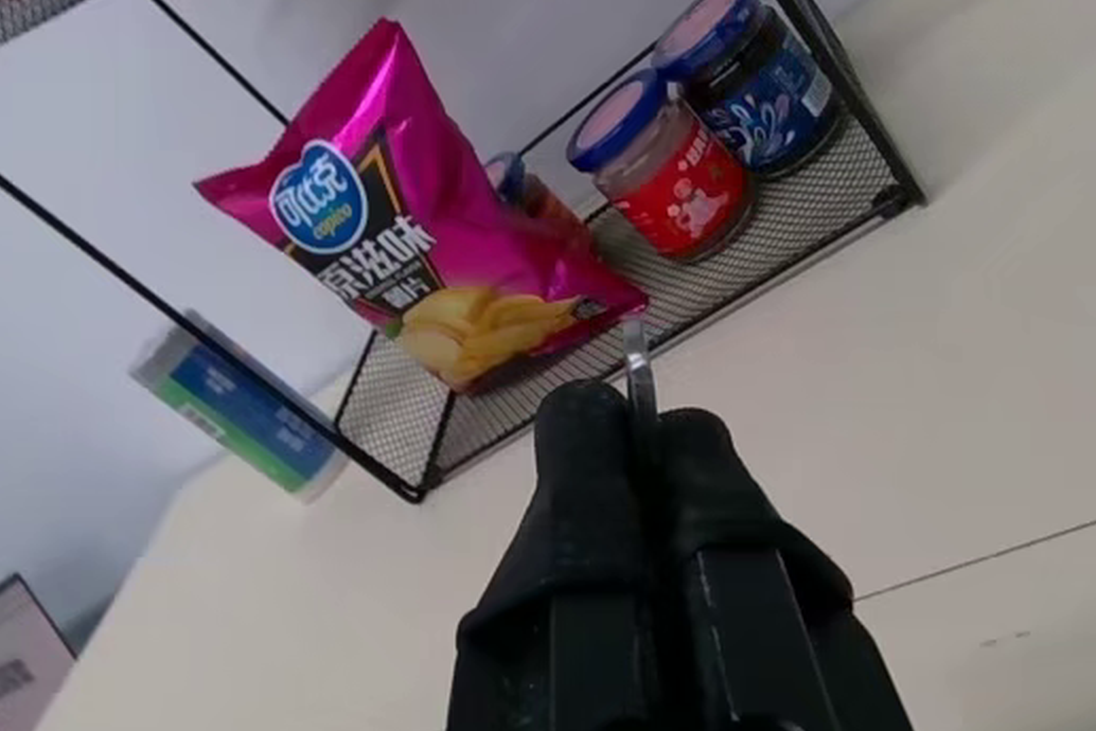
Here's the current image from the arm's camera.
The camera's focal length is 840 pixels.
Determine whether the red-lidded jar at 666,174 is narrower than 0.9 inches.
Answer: Nope.
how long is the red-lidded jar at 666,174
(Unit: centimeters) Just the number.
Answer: 9.0
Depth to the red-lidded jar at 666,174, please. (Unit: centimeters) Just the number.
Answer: 38.5
